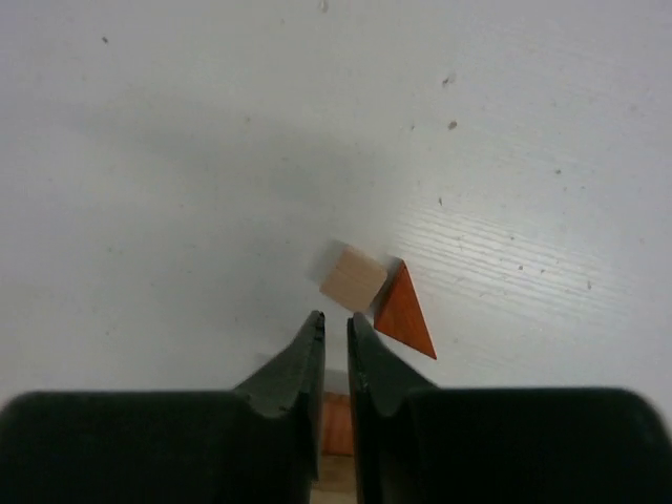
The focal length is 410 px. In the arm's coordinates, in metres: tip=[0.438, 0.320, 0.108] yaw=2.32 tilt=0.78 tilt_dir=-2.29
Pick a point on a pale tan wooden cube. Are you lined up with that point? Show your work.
Pale tan wooden cube: at (358, 277)
Where the gripper would land if lowered straight down: (353, 284)
Offset right in the image ≈ 0.003 m
Offset up in the image ≈ 0.003 m
Image right, in the arm's axes = (cos(yaw), sin(yaw)) = (cos(2.32), sin(2.32)) = (-0.681, 0.732)
Image up, in the arm's axes = (-sin(yaw), cos(yaw)) = (-0.732, -0.681)
Move = offset right × image right + offset up × image up = 0.003 × (-0.681, 0.732) + 0.003 × (-0.732, -0.681) = (-0.004, 0.000) m
New position = tip + move = (0.438, 0.320) + (-0.004, 0.000) = (0.434, 0.320) m
Distance to move = √((-0.004)² + 0.000²) = 0.004 m
Lined up (within 0.02 m)? 0.004 < 0.02, so yes
